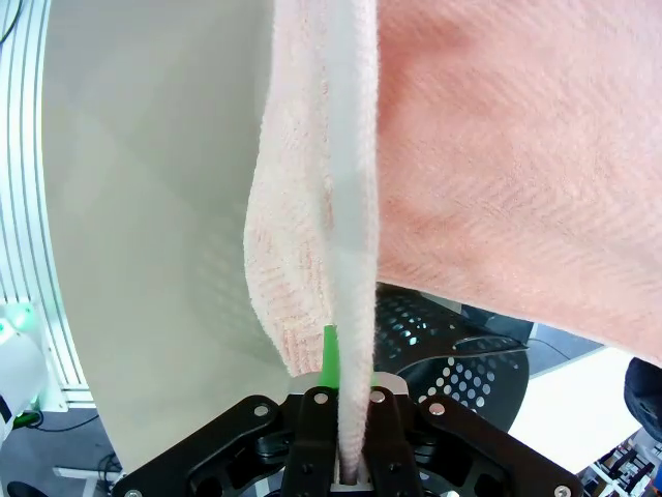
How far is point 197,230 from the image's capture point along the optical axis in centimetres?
44.4

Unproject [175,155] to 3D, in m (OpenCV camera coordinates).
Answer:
(-0.188, -0.120, 0.412)

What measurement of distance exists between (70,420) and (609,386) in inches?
92.90

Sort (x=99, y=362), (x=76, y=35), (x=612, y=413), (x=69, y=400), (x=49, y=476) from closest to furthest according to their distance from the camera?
(x=76, y=35)
(x=99, y=362)
(x=69, y=400)
(x=612, y=413)
(x=49, y=476)

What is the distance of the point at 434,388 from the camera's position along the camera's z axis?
57.0 centimetres

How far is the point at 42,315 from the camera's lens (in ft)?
1.751

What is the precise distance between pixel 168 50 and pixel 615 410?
1544 millimetres

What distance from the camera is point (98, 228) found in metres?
0.407

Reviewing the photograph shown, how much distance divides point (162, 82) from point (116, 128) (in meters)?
0.080

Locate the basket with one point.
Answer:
[455,362]

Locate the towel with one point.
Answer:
(497, 186)

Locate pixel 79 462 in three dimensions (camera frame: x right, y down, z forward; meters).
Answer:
(-1.435, 1.172, 1.533)

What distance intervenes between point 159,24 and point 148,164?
6.97 inches

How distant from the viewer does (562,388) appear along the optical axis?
0.777m

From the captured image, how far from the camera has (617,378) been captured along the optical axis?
2.882 feet

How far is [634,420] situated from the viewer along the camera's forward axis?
1.071 meters

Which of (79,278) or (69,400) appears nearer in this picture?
(79,278)

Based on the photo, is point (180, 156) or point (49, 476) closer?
point (180, 156)

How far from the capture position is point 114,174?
1.300 feet
